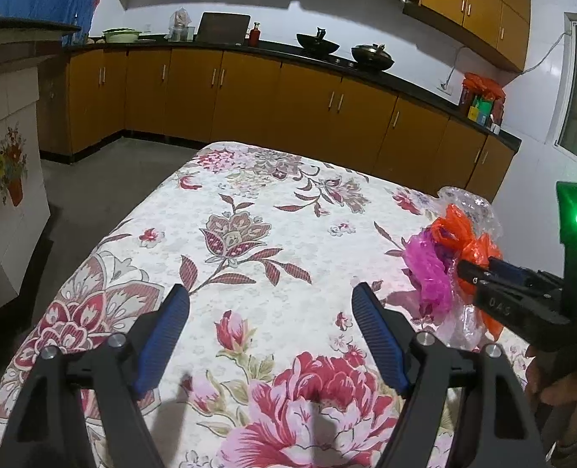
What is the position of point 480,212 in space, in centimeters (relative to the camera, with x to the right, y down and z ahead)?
(23.6, -2.3, 25.5)

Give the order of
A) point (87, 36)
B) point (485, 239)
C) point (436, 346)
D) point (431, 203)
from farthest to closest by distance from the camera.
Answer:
point (87, 36), point (431, 203), point (485, 239), point (436, 346)

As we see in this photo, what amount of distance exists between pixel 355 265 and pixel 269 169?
0.747 feet

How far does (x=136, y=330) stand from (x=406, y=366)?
0.284 ft

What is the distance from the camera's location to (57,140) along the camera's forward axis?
106.6cm

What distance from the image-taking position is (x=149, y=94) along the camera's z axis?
4.704 ft

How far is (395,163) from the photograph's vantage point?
1.63 m

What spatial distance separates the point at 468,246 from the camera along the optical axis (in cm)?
21.8

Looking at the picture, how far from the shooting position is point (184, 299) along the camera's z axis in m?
0.10

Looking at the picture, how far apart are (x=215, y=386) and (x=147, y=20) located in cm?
270.1

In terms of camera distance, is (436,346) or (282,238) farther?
(282,238)

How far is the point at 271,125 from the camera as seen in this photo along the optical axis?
1.55 metres

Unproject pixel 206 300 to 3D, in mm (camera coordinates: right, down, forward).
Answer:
(-65, 54, 196)

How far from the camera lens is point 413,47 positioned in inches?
61.32

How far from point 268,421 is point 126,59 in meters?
2.06

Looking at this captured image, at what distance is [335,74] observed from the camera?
1339 mm

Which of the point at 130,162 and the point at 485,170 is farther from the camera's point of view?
the point at 485,170
